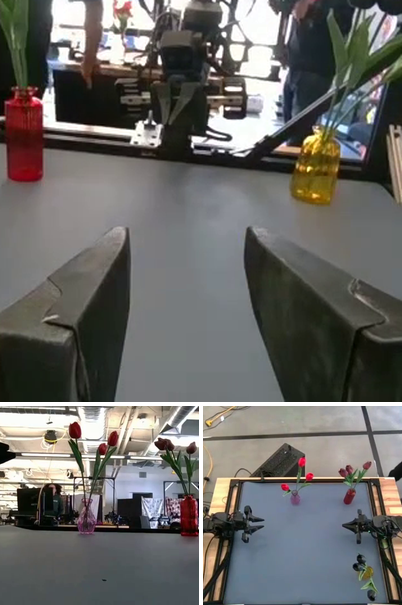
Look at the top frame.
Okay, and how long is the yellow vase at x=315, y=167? 11.7 cm
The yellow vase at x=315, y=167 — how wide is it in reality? 6.0 cm
